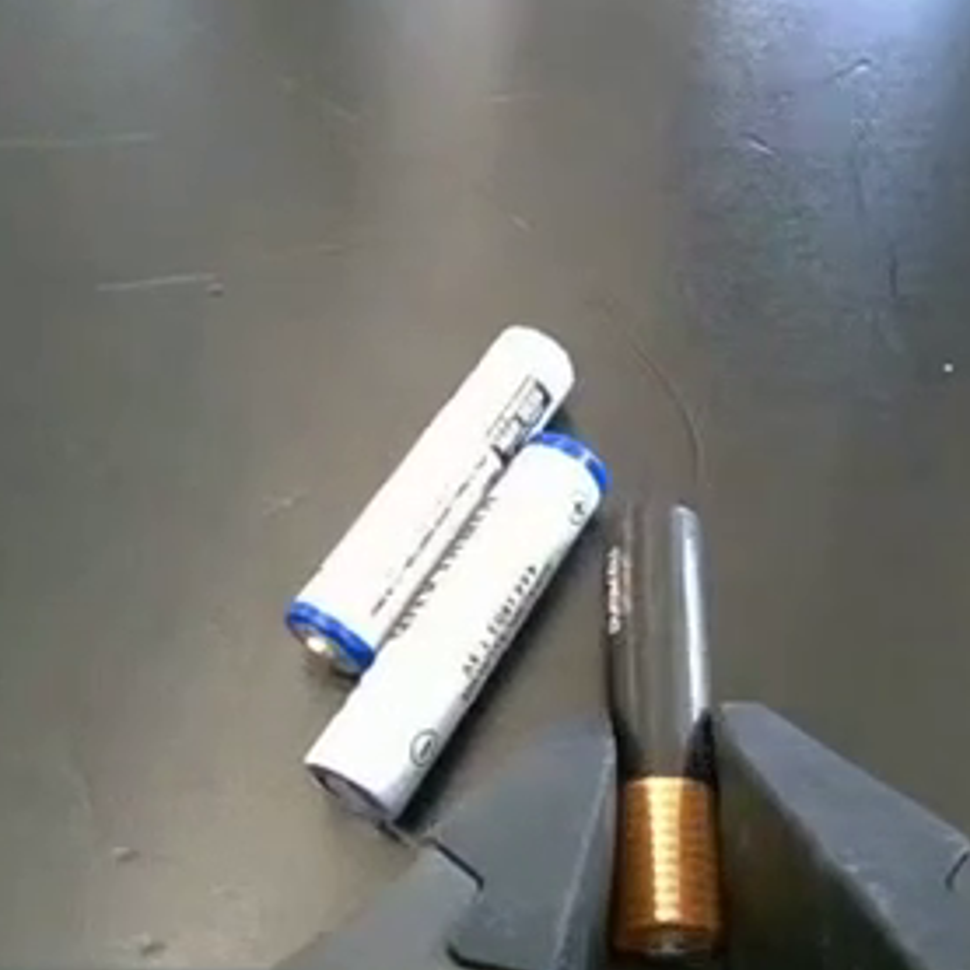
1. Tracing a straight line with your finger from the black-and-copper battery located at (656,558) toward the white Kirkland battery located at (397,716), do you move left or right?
Left.
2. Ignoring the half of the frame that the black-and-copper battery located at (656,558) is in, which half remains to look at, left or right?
Left.
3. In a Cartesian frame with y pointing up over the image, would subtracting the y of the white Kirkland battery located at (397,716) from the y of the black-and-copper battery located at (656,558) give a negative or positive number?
Positive.
